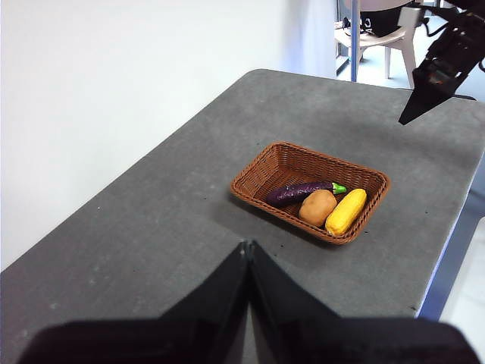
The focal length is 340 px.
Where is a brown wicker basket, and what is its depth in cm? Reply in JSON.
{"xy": [311, 190], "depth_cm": 70.8}
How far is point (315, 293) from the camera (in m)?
0.59
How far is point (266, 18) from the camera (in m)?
1.19
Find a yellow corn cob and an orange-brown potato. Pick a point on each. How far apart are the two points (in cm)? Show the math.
Yellow corn cob: at (345, 211), depth ≈ 64.2 cm
Orange-brown potato: at (318, 208), depth ≈ 66.0 cm
Gap in the image plane ≈ 4.6 cm
Depth gap = 66.0 - 64.2 = 1.8 cm
Straight-line distance = sqrt(gap in the image plane^2 + depth gap^2) = sqrt(4.6^2 + 1.8^2) = 4.9 cm
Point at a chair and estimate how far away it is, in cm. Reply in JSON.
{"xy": [408, 45], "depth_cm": 176.1}
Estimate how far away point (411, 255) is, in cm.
60.7
